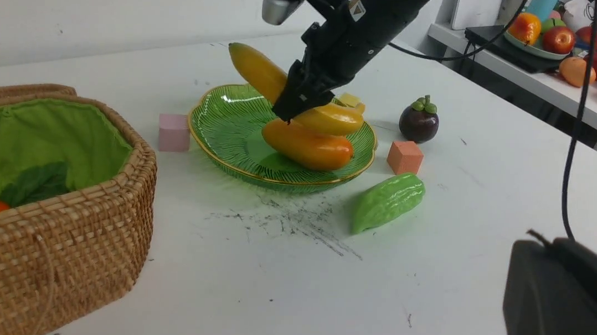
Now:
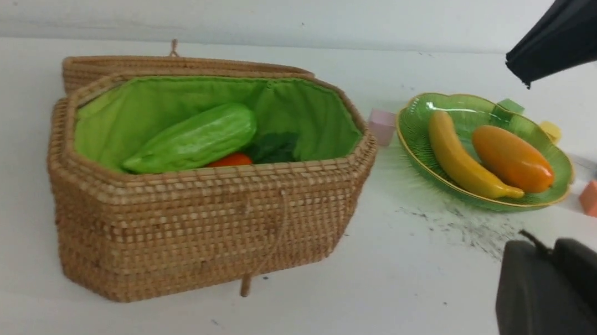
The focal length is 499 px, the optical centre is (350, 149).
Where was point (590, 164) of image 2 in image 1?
[392, 126]
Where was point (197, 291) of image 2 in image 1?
out of view
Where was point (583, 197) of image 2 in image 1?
[390, 158]
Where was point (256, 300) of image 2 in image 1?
out of view
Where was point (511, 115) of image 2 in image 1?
hidden
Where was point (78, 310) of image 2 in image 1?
out of view
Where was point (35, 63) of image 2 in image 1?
out of view
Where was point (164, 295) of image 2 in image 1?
out of view
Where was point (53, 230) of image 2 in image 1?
out of view
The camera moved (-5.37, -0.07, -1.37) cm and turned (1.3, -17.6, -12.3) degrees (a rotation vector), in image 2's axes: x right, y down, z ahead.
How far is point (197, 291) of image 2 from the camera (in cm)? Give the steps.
Match in image 1: out of view, so can't triangulate
Estimated depth ≈ 43.7 cm
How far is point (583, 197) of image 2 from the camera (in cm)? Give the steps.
Match in image 1: (390, 158)
Lens distortion: small
With the camera's turn undone = (390, 158) rotated by (-1.3, 17.6, 12.3) degrees = (548, 197)
Shift in x = 548 - 583 = -35 px
Pixels from centre = 548 - 350 = 198 px
Depth = (focal length * move right - pixels from centre * move ahead) / shift = (499 * (-5.37) - 198 * (-1.37)) / (-35) = (-2679.63 - (-271.26)) / (-35) = -2408.37 / (-35) = 68.8 cm
